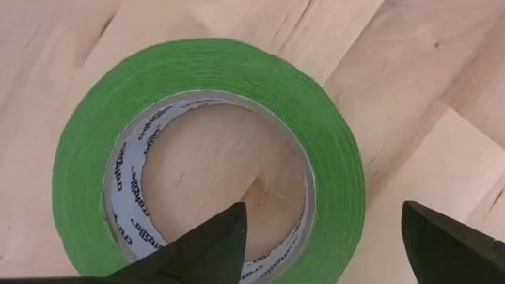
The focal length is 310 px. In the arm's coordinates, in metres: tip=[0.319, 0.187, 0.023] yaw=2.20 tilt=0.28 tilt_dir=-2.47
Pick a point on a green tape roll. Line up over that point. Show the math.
Green tape roll: at (186, 74)
Spot straight below the gripper: (326, 211)
Gap right in the picture ≈ -0.052 m
Gap up in the picture ≈ 0.050 m
Picture right, in the arm's axes = (cos(yaw), sin(yaw)) = (cos(2.20), sin(2.20)) = (-0.589, 0.808)
Picture up, in the arm's axes = (-sin(yaw), cos(yaw)) = (-0.808, -0.589)
Move = gap right × picture right + gap up × picture up = -0.052 × (-0.589, 0.808) + 0.050 × (-0.808, -0.589) = (-0.010, -0.071) m
Goal = tip + move = (0.319, 0.187) + (-0.010, -0.071) = (0.309, 0.116) m
Length of the move = √((-0.010)² + (-0.071)²) = 0.072 m
Already lined up (within 0.02 m)? 0.072 ≥ 0.02, so no
